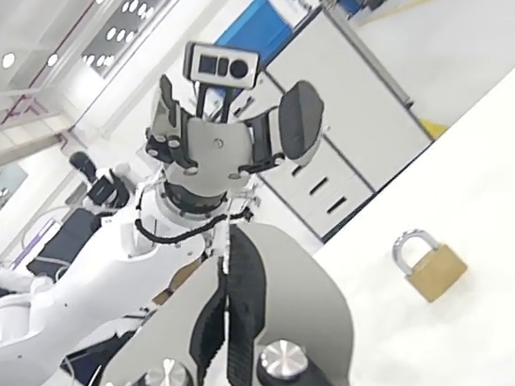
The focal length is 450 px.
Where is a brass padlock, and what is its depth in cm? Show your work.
Location: (441, 267)
Endpoints: (407, 280), (442, 244)
Span in pixels = sqrt((442 - 407)^2 + (280 - 244)^2) = 50 px
True span ≈ 4.1 cm
Depth = focal length * true span / span in pixels = 450 * 4.1 / 50 = 36.9 cm
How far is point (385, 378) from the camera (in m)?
0.370
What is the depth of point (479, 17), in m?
3.246
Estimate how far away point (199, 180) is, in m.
0.380
